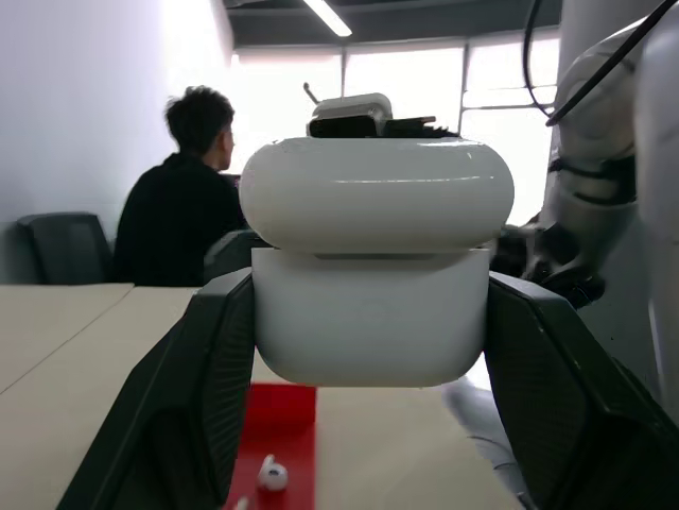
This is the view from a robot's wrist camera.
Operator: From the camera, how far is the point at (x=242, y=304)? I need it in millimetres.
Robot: ~82mm.
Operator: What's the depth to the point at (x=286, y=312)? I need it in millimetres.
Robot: ~87mm.
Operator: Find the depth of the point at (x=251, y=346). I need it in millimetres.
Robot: ~88mm.
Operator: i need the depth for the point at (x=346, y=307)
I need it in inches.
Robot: ~3.4in.
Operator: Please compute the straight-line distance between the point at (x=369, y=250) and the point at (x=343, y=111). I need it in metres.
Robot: ~0.136m.
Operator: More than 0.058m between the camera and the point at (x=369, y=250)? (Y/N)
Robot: Y.
